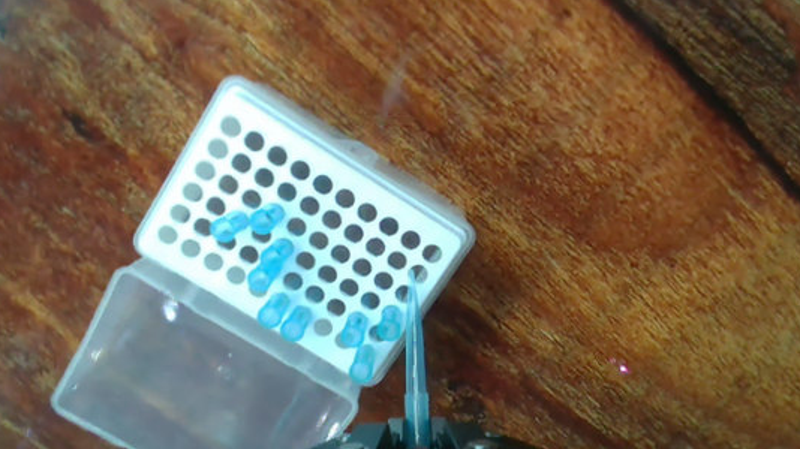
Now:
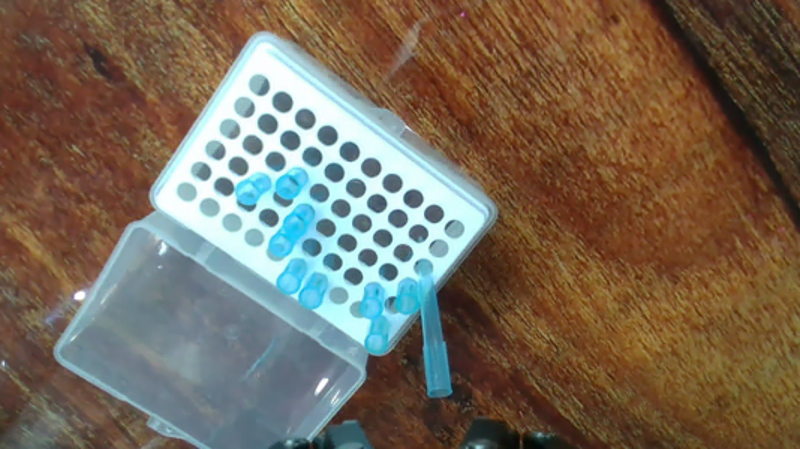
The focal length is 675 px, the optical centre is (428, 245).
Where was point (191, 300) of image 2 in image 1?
[193, 344]
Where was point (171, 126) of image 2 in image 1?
[153, 176]
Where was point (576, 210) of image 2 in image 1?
[559, 205]
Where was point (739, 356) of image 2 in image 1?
[751, 333]
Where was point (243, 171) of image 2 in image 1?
[221, 210]
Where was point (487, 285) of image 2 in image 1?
[483, 292]
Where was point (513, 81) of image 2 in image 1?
[476, 87]
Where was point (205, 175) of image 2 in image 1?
[185, 218]
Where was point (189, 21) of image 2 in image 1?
[158, 74]
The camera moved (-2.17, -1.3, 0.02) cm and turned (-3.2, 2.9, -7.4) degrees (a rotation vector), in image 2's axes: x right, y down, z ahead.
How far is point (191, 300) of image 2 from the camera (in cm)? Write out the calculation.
In image 1: (193, 344)
Lens distortion: small
Corrected for the turn = (193, 344) rotated by (3.2, -2.9, 7.4) degrees = (147, 274)
Shift in x = 147 - 191 = -44 px
Pixels from centre = 147 - 428 = -281 px
Depth = (focal length * move right - pixels from centre * move ahead) / shift = (675 * (-2.17) - (-281) * 0.02) / (-44) = (-1464.75 - (-5.62)) / (-44) = -1459.13 / (-44) = 33.2 cm
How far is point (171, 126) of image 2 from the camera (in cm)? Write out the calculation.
In image 1: (153, 176)
Lens distortion: small
Corrected for the turn = (153, 176) rotated by (3.2, -2.9, 7.4) degrees = (124, 97)
Shift in x = 124 - 171 = -47 px
Pixels from centre = 124 - 428 = -304 px
Depth = (focal length * move right - pixels from centre * move ahead) / shift = (675 * (-2.17) - (-304) * 0.02) / (-47) = (-1464.75 - (-6.08)) / (-47) = -1458.67 / (-47) = 31.0 cm
